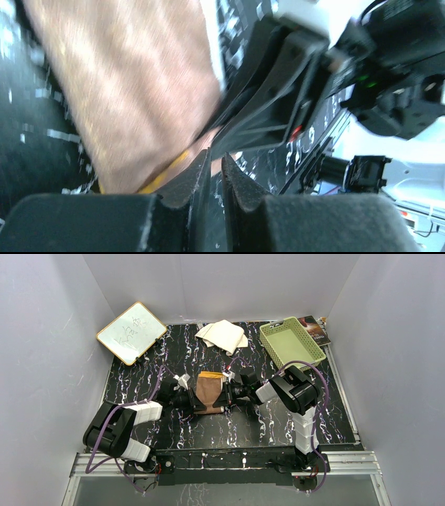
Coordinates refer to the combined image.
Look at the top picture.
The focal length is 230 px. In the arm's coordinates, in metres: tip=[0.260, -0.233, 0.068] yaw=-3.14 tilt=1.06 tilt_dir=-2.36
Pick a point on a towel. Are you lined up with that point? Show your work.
Towel: pixel (131, 79)
Where the gripper would land if lowered straight down: (174, 145)
Error right in the picture ~ -0.029 m
Error up in the picture ~ 0.050 m
Picture right, in the arm's axes = (cos(yaw), sin(yaw)) = (cos(-3.14), sin(-3.14)) = (-1.000, -0.002)
Picture up, in the arm's axes = (-sin(yaw), cos(yaw)) = (0.002, -1.000)
Move = error right * picture right + error up * picture up = -0.029 * (-1.000, -0.002) + 0.050 * (0.002, -1.000) = (0.029, -0.050) m
New position = tip + move = (0.260, -0.233) + (0.029, -0.050) = (0.289, -0.283) m
Distance to move = sqrt(0.029**2 + (-0.050)**2) = 0.058 m
Lined up (within 0.02 m)? 0.058 >= 0.02, so no
